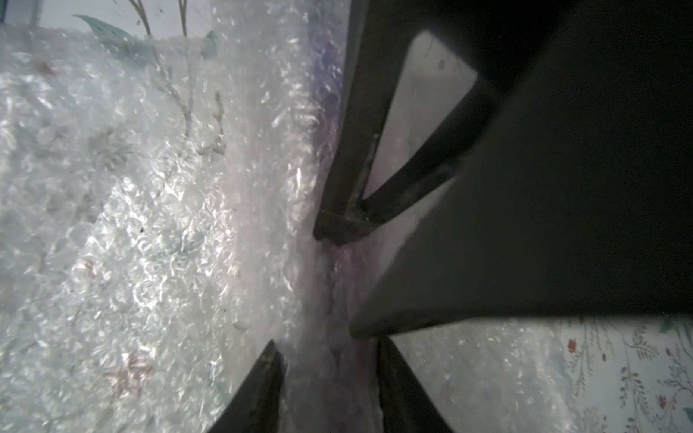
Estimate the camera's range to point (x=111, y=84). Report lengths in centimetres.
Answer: 11.3 centimetres
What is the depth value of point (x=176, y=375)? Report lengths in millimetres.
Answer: 118 millimetres
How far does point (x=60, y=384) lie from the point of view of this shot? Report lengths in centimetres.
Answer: 10.2 centimetres
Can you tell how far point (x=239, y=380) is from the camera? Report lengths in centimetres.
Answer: 12.8 centimetres
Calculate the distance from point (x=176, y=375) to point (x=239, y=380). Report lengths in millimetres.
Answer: 29 millimetres
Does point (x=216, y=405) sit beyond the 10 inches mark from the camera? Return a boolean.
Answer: false
